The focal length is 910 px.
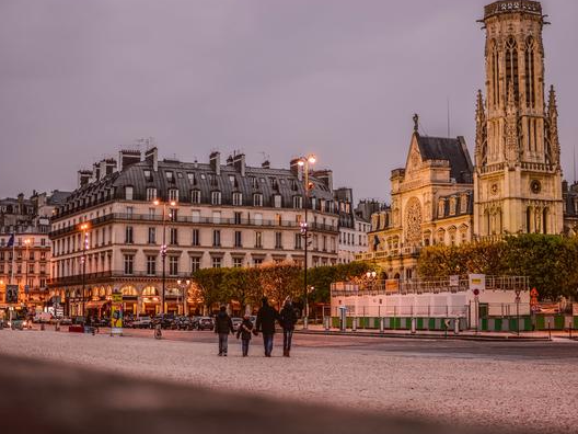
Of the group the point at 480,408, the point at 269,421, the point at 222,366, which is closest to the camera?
the point at 269,421

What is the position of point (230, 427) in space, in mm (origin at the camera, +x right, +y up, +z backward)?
(-216, -778, -3373)

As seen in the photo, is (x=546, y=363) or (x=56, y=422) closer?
(x=56, y=422)

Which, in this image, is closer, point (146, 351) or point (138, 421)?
point (138, 421)

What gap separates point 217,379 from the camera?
16.9 m

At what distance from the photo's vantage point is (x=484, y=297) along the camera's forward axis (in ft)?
218

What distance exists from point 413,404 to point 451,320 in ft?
167

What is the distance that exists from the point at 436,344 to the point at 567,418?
30678mm

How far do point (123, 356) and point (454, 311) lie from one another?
144ft

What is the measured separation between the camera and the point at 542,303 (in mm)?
76652

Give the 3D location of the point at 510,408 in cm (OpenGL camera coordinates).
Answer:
(301, -260, -1237)

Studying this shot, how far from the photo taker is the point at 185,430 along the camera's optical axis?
331 centimetres

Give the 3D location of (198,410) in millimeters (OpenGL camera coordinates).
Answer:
(-345, -738, -3491)

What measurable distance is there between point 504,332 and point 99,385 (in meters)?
55.3

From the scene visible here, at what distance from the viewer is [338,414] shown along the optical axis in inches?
138

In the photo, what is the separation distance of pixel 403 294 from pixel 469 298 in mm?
10543

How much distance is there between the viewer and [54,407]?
3786 millimetres

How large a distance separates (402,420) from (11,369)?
2.27m

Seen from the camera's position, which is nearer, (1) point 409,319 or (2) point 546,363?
(2) point 546,363

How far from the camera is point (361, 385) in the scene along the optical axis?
15816mm

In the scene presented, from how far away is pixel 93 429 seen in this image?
3.53 meters

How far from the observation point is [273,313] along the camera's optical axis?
92.2 feet

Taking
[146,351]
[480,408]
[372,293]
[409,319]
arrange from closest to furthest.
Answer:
[480,408] → [146,351] → [409,319] → [372,293]
